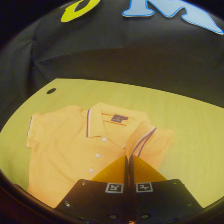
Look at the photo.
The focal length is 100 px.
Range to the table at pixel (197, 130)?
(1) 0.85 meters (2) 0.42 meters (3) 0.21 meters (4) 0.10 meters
(3) 0.21 meters
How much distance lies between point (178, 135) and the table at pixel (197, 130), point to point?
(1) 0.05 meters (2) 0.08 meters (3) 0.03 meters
(2) 0.08 meters
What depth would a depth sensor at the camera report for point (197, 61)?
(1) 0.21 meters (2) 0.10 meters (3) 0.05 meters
(1) 0.21 meters
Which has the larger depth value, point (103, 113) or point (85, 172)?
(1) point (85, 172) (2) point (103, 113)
(2) point (103, 113)
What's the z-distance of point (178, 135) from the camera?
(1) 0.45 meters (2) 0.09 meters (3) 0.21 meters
(3) 0.21 meters
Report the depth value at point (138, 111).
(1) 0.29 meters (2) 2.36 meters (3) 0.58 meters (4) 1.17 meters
(1) 0.29 meters
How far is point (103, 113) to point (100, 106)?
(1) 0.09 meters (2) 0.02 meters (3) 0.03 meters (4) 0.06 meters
(3) 0.03 meters
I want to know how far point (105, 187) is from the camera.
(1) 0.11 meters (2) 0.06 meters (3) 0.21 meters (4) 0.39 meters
(2) 0.06 meters
